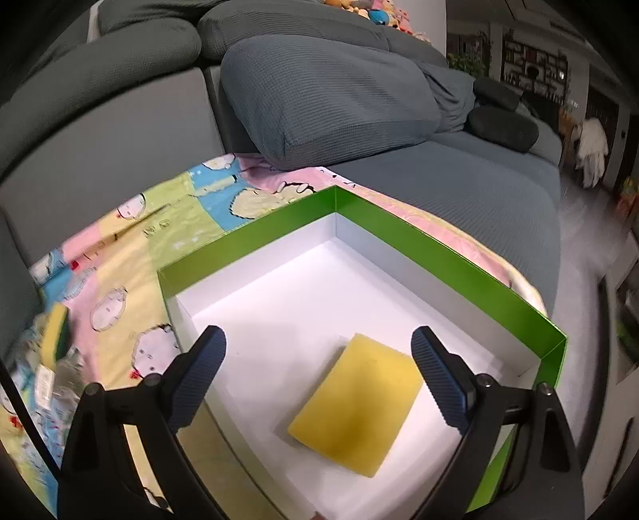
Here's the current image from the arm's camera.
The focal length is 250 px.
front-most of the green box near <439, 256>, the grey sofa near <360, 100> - the green box
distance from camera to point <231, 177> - 507 mm
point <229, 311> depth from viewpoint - 222 mm
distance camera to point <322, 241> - 277 mm
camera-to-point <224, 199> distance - 409 mm
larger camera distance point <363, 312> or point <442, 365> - point <363, 312>
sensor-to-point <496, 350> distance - 166 mm
